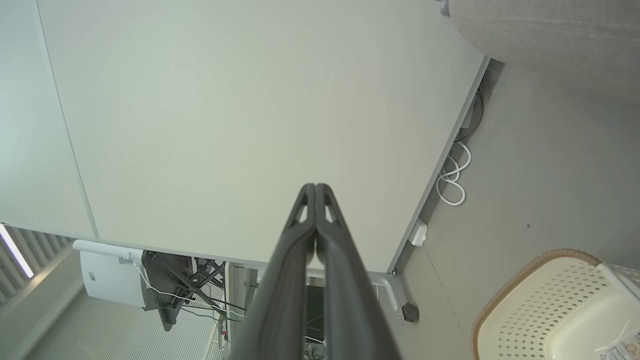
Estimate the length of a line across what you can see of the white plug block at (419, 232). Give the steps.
Physical span ≈ 9.5 cm
Edges: (414, 245), (424, 223)
Apparent span = √((424 - 414)² + (245 - 223)²) = 24 px
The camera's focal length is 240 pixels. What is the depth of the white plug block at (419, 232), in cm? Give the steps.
Distance from the camera = focal length × physical span / apparent span = 240 × 9.5 / 24 = 95.0 cm
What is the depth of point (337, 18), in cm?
57.7
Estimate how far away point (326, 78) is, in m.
0.643
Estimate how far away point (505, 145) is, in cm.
61.0
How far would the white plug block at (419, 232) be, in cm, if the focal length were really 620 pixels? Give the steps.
Distance from the camera = focal length × physical span / apparent span = 620 × 9.5 / 24 = 245.4 cm
